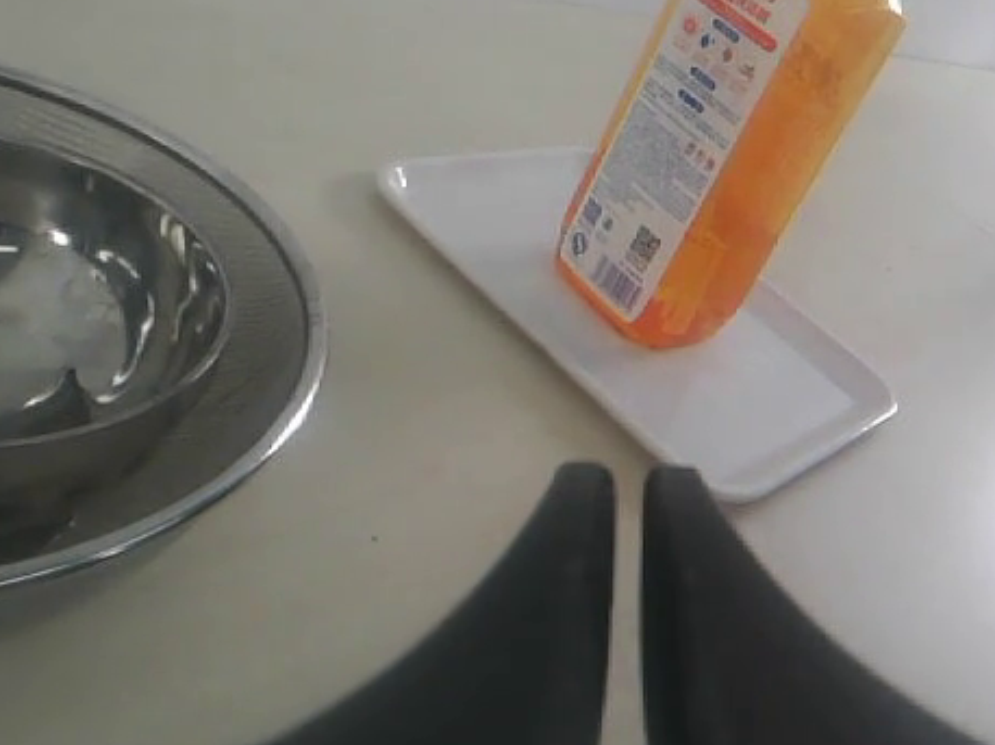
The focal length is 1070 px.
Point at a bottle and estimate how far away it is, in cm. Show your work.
Pixel: (776, 27)
Edge pixels: (652, 32), (835, 140)
Apparent size = sqrt((835 - 652)^2 + (140 - 32)^2) = 212 px
Physical size ≈ 8.4 cm
Depth = focal length * physical size / apparent size = 1070 * 8.4 / 212 = 42.4 cm
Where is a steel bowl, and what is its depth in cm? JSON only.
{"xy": [92, 300], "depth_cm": 30.1}
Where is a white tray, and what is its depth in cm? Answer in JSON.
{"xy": [748, 407], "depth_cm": 51.0}
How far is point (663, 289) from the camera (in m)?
0.463
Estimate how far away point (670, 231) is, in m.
0.440
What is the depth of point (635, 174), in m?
0.434
